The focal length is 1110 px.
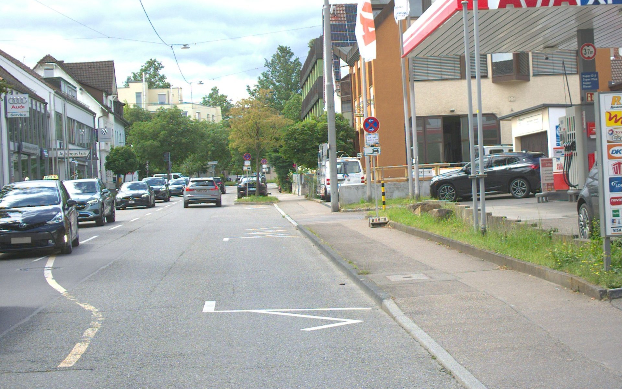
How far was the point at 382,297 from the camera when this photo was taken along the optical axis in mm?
13328

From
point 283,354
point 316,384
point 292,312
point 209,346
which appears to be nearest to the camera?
point 316,384

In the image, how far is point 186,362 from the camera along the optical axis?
30.5 ft

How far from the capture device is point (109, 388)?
26.9 feet

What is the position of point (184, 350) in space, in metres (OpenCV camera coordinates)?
(-1.12, 1.43, 9.97)

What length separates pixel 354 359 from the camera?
30.7 feet

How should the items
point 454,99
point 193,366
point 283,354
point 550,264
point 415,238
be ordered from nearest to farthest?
point 193,366 < point 283,354 < point 550,264 < point 415,238 < point 454,99

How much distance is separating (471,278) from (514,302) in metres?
2.73

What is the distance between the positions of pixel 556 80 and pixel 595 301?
41.1m

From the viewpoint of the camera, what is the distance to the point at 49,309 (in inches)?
525

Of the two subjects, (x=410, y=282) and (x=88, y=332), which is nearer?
(x=88, y=332)

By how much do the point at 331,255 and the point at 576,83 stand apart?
32.8 metres

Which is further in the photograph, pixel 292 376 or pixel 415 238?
pixel 415 238

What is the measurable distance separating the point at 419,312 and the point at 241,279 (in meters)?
5.38

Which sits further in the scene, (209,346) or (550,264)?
(550,264)

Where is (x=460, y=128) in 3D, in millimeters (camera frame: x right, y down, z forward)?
(8270, -3363, 60506)

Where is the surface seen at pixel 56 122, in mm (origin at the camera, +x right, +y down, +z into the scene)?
(-16166, -4351, 71090)

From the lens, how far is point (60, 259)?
21.7 meters

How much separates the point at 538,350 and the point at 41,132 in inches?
2325

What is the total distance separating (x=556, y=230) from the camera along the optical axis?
17.9 metres

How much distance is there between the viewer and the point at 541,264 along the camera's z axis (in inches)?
560

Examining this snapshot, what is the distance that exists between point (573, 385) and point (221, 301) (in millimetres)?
6600

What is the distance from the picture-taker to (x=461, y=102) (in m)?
51.1
